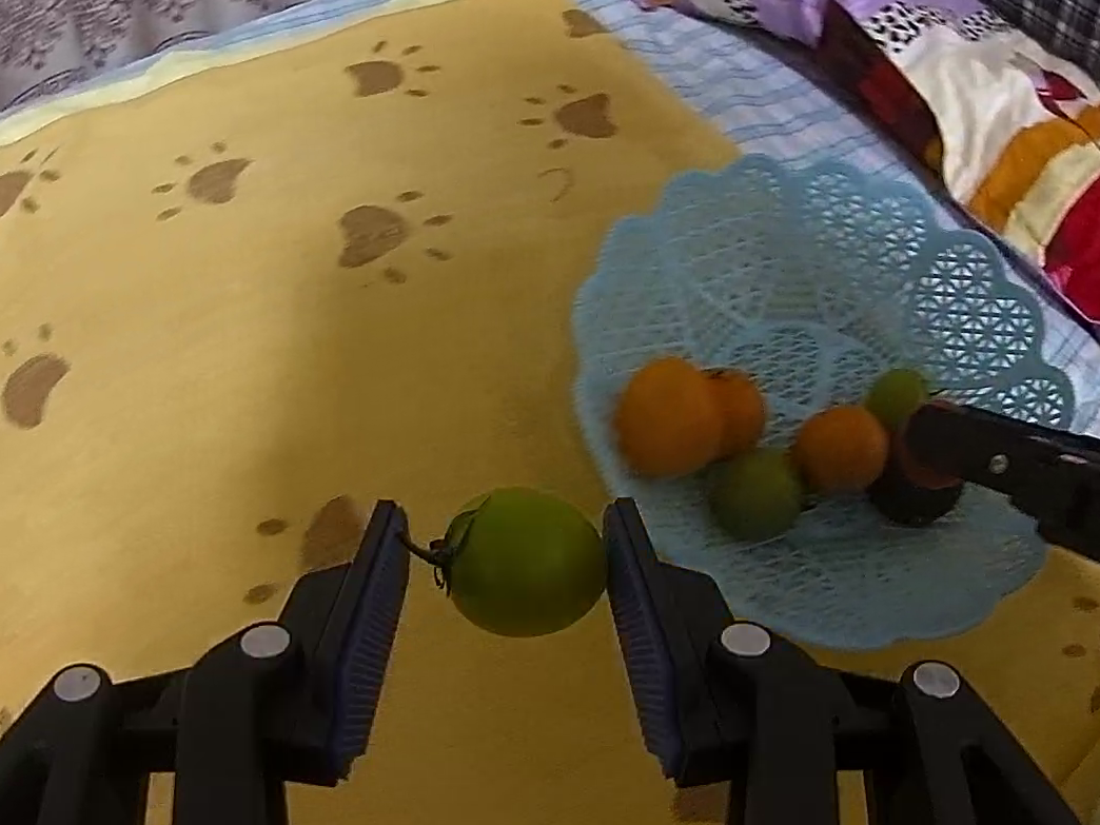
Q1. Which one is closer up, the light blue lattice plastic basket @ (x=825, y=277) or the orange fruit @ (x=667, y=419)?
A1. The orange fruit

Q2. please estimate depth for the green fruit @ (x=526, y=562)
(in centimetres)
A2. 10.6 centimetres

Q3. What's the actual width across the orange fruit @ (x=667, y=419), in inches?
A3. 1.4 inches

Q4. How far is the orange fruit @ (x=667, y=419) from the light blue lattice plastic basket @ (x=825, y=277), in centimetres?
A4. 13.9 centimetres

